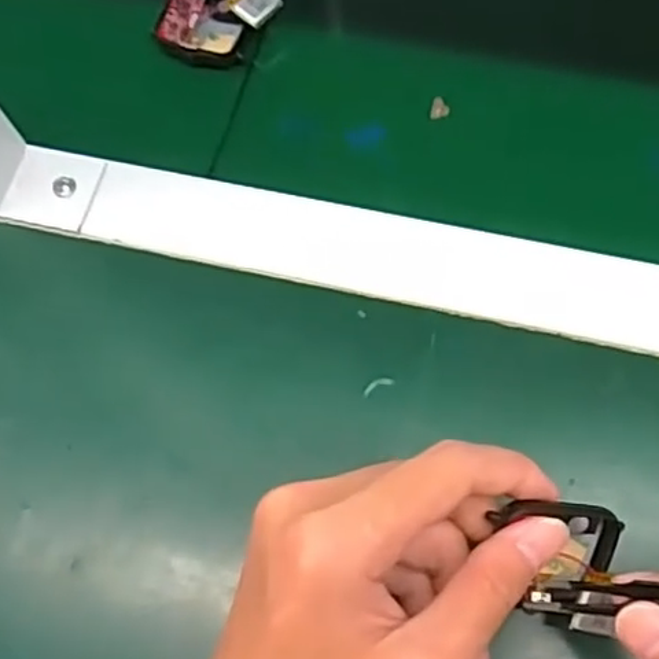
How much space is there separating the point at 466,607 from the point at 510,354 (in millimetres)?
126

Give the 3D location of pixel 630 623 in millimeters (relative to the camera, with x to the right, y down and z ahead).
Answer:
(90, 88, 223)

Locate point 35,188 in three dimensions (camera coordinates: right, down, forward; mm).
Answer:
(-134, -63, 377)

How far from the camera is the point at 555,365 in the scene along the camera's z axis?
318 mm

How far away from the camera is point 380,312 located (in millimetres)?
337

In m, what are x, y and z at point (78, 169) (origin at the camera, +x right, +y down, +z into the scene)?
(-0.115, -0.073, 0.379)

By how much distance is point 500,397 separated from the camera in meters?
0.32

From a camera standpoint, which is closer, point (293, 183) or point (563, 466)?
point (563, 466)

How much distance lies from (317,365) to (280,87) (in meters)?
0.15

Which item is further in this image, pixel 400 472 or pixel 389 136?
pixel 389 136

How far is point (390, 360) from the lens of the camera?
32.9 centimetres

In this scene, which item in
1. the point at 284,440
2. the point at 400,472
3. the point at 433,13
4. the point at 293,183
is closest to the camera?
the point at 400,472

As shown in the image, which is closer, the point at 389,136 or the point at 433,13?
the point at 389,136

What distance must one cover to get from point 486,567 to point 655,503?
0.10 metres

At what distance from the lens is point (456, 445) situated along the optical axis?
0.23 metres

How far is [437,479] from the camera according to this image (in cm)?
22.5

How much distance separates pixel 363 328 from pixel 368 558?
138mm

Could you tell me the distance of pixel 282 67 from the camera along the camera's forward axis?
1.333 feet

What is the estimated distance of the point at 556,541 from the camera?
0.24 m

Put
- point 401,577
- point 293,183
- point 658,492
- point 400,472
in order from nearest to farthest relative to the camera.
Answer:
point 400,472 < point 401,577 < point 658,492 < point 293,183

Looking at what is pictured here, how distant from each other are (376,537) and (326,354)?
0.429 feet

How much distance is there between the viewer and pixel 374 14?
0.89 metres

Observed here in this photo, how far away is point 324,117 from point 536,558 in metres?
0.24
